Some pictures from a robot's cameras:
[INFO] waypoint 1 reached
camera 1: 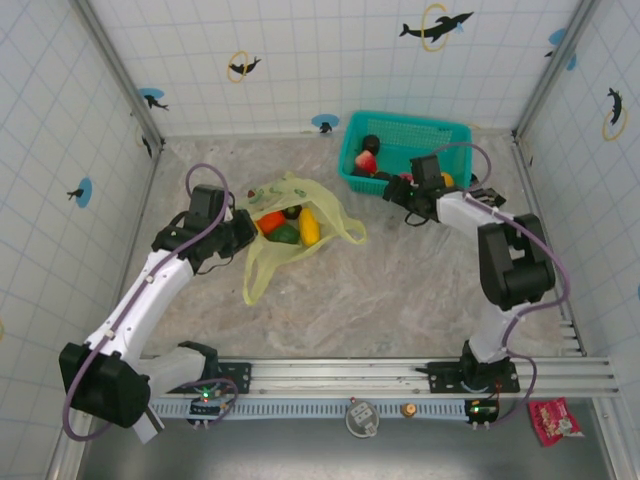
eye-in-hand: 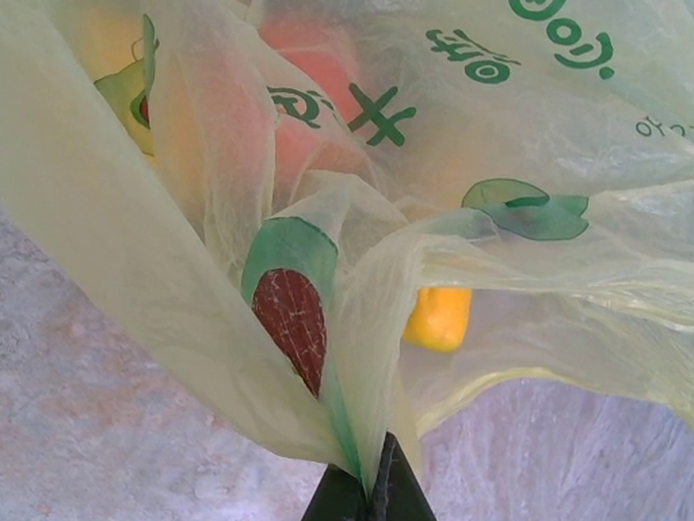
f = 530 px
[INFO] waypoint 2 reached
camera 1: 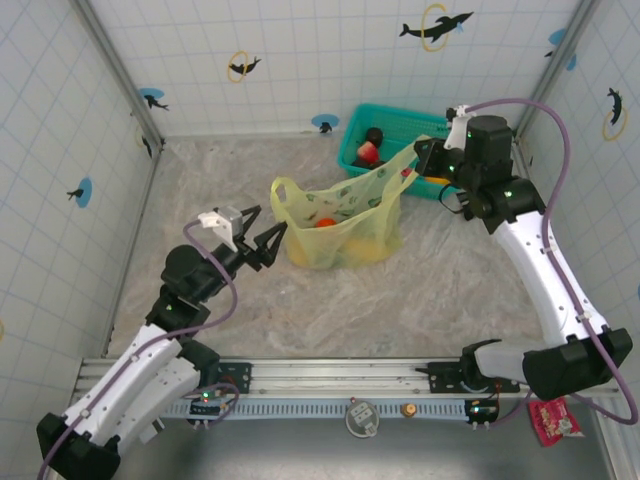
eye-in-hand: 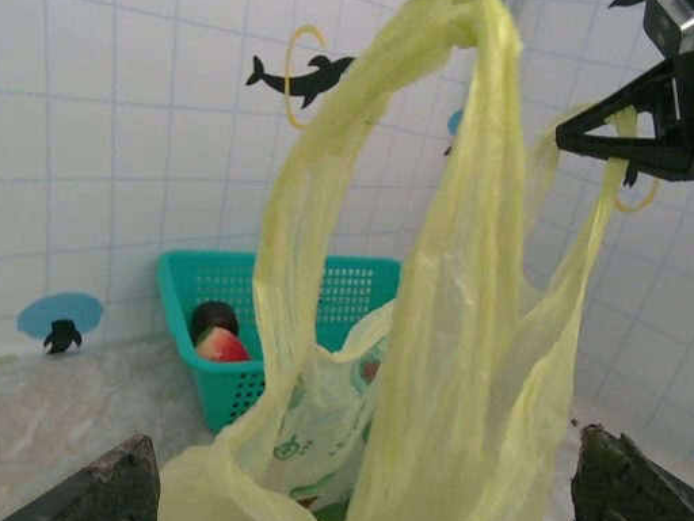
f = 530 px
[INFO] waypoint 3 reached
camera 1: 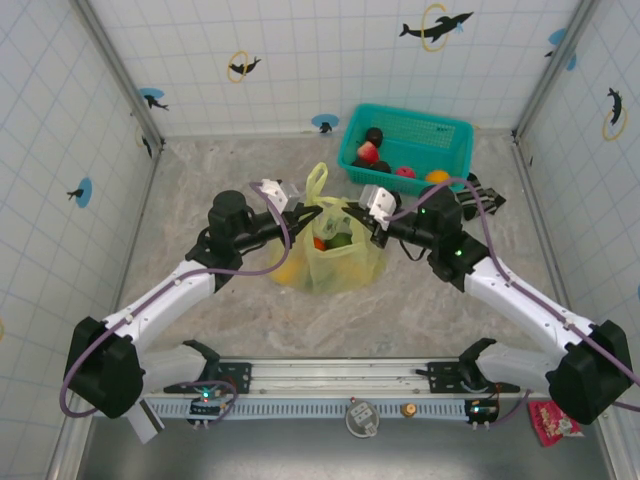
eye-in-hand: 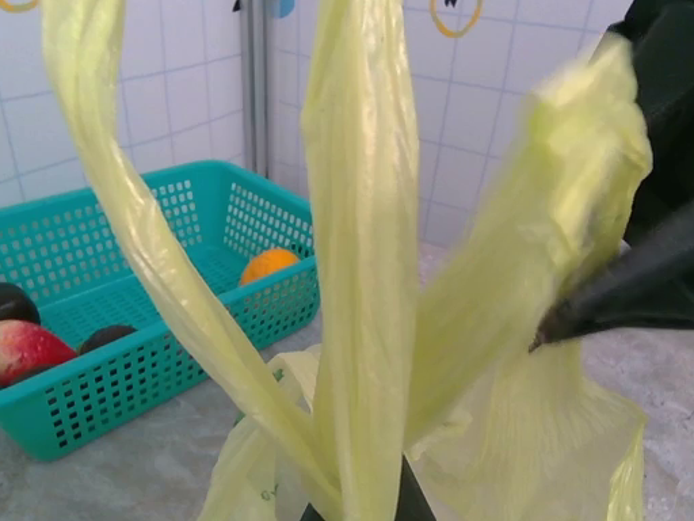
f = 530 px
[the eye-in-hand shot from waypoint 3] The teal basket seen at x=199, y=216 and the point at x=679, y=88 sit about 58.8 cm from each other.
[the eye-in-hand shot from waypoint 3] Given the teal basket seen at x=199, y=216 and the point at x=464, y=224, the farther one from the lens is the point at x=464, y=224.
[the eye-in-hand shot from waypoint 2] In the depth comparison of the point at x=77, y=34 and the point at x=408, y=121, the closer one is the point at x=77, y=34.
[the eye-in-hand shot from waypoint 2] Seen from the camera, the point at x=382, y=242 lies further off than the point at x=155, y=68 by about 34.6 cm.
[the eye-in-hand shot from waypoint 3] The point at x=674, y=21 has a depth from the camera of 12.9 cm.
